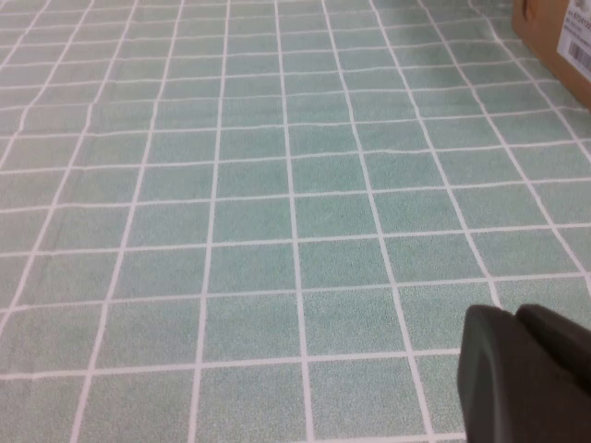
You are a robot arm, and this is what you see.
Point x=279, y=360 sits 25.1 centimeters from the camera.
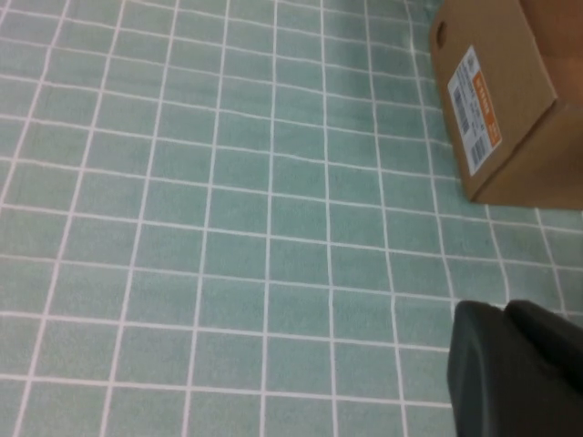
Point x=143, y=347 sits 35.8 centimeters from the camera.
